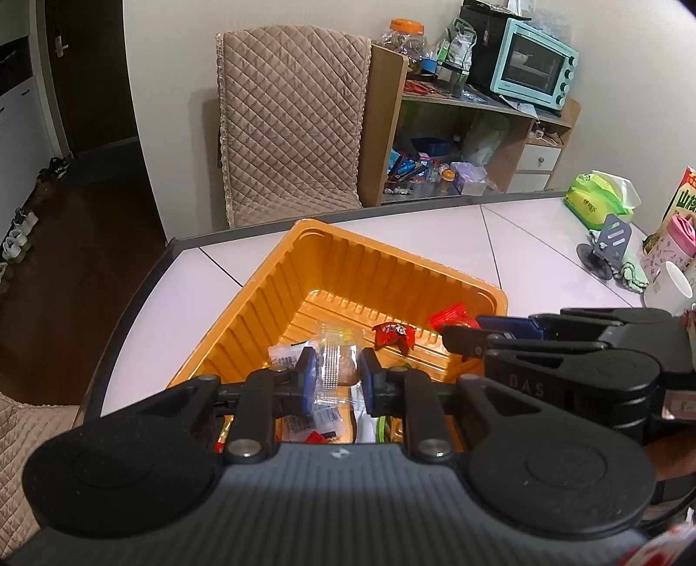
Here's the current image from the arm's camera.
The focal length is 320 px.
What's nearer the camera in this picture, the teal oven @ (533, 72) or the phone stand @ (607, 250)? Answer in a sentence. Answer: The phone stand is the nearer one.
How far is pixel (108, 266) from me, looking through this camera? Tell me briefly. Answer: 125.7cm from the camera.
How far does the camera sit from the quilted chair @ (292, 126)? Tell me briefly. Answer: Roughly 86.9cm.
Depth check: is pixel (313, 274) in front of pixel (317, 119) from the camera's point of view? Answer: yes
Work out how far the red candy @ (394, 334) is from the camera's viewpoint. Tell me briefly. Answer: Roughly 29.0cm from the viewpoint.
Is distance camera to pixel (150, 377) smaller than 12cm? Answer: no
